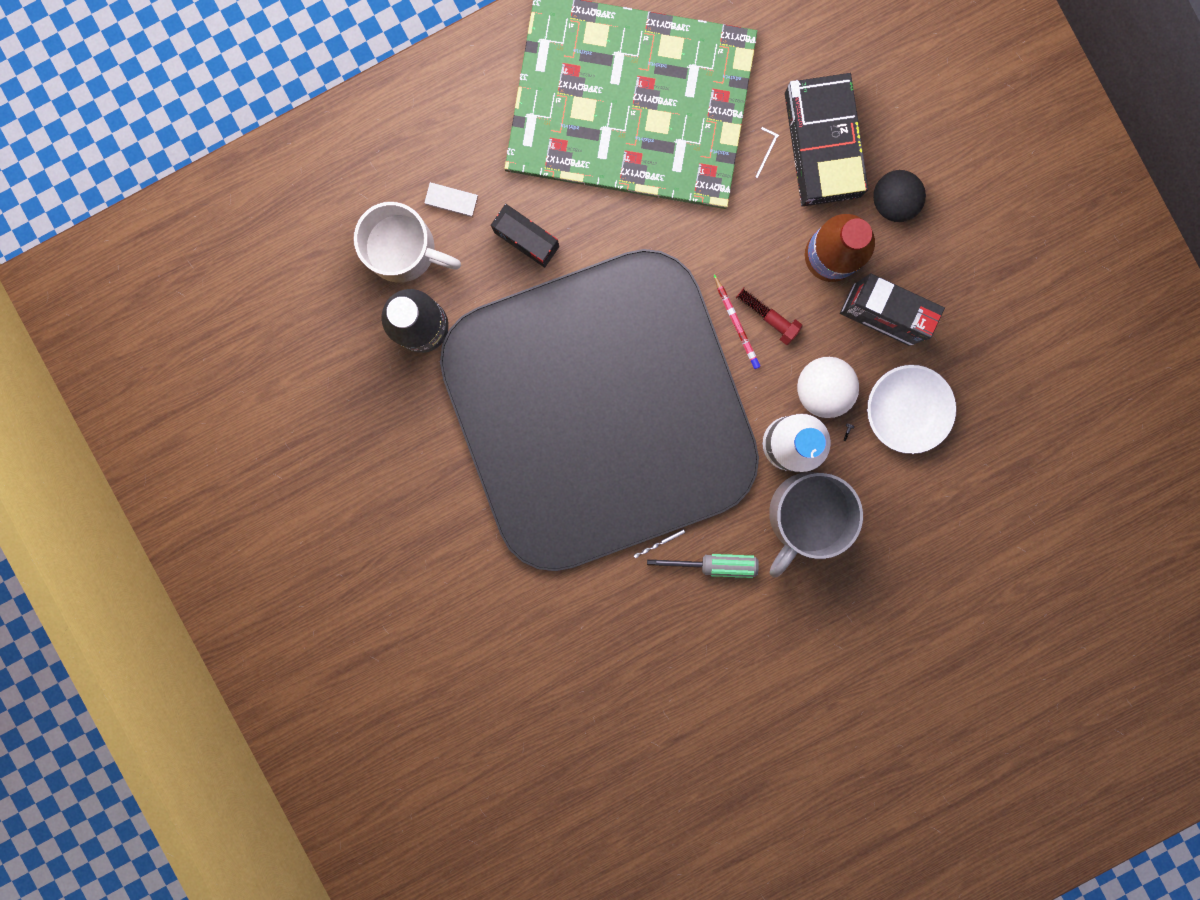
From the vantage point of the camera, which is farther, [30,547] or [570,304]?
[570,304]

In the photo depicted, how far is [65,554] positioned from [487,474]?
0.505 metres

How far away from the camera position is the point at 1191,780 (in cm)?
234.4

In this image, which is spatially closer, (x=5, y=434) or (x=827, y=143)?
(x=5, y=434)

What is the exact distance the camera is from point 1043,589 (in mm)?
2345

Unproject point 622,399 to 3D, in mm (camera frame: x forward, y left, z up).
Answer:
(2342, -25, 56)

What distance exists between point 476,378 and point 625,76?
368mm

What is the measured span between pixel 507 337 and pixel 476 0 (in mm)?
788

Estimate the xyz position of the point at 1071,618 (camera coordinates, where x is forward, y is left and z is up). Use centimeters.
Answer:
(234.5, -52.1, -18.6)

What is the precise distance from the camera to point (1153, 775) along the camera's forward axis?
234.4cm

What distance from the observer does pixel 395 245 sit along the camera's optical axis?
7.679ft

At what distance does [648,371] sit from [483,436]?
7.70 inches

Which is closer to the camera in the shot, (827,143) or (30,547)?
(30,547)

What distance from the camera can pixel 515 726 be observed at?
2344mm

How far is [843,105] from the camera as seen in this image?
2.270 metres

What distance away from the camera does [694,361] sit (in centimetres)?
234.2

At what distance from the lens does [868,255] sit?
2.196m
